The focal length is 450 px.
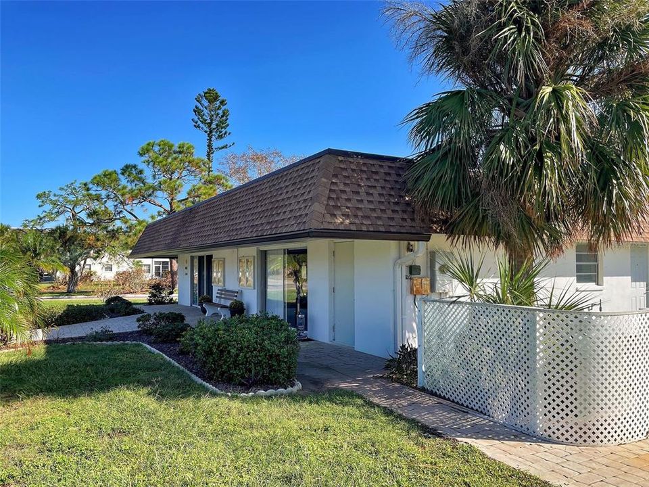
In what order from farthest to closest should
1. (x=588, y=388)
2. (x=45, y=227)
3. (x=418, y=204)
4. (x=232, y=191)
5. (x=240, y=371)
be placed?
(x=45, y=227) > (x=232, y=191) > (x=418, y=204) > (x=240, y=371) > (x=588, y=388)

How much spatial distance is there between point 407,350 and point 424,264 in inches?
74.4

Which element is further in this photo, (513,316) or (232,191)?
(232,191)

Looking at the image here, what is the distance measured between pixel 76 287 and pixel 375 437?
3503 centimetres

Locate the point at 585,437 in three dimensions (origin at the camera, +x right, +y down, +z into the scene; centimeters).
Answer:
(280, 208, 478)

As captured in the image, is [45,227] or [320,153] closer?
[320,153]

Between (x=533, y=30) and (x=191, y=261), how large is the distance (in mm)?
16989

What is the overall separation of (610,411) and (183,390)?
5.47 m

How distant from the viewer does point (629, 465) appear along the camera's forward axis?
4.25m

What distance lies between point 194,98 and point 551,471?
33.2 meters

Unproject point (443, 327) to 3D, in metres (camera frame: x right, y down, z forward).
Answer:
(1.74, 1.23, 6.49)

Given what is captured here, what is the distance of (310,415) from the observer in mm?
5496

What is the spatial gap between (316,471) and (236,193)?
927cm

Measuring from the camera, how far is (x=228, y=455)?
4.34 m

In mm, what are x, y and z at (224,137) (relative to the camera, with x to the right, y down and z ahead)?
(-7419, -7819, 32938)

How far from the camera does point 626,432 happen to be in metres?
4.82

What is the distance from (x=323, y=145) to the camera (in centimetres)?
3012

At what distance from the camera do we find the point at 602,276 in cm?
1234

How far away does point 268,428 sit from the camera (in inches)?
200

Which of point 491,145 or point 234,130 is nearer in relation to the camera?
point 491,145

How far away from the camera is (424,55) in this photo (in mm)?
8234

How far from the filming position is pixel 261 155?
36594 mm

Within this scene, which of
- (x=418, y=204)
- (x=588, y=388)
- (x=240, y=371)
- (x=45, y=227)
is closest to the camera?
(x=588, y=388)
